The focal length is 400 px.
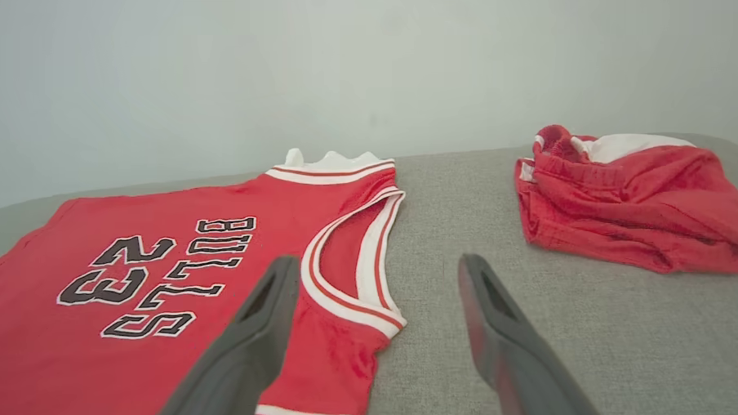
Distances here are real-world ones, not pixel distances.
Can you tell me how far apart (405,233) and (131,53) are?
0.548m

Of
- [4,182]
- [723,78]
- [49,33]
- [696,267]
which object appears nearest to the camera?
[696,267]

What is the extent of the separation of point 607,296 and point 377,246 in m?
0.164

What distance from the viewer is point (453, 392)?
0.213m

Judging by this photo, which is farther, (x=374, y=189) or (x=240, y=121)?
(x=240, y=121)

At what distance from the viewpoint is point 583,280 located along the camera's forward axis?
256 millimetres

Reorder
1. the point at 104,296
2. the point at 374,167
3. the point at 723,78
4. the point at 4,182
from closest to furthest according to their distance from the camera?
the point at 104,296 < the point at 374,167 < the point at 723,78 < the point at 4,182

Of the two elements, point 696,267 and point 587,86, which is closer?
point 696,267

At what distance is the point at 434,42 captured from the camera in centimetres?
54.1

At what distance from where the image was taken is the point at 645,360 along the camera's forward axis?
207mm

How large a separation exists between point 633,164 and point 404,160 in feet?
0.744

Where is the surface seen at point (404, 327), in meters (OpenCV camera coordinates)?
(0.022, 0.076, 0.250)

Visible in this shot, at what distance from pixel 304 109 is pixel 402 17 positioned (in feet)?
0.650

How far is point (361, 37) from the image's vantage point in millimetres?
555

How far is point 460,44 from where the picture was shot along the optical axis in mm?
538

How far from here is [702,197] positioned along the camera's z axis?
260 millimetres

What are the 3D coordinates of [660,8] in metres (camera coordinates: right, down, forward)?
(0.361, -0.248, 0.475)

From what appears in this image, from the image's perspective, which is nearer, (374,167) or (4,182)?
(374,167)

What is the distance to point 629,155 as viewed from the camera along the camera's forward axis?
0.327 metres

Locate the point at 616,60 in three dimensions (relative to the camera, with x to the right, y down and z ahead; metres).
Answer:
(0.328, -0.195, 0.515)

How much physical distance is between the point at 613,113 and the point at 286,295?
606mm

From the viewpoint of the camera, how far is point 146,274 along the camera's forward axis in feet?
1.119

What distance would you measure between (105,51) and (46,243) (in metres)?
0.342
